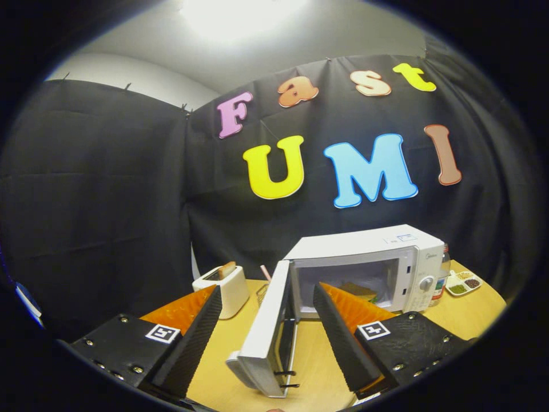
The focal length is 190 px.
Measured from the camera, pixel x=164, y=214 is 91 cm away.
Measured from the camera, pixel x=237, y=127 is 97 cm away.
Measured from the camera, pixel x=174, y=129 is 102 cm away.
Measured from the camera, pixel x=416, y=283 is 30 cm away.
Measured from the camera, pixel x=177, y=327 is 7 cm away.
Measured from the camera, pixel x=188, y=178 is 107 cm away.
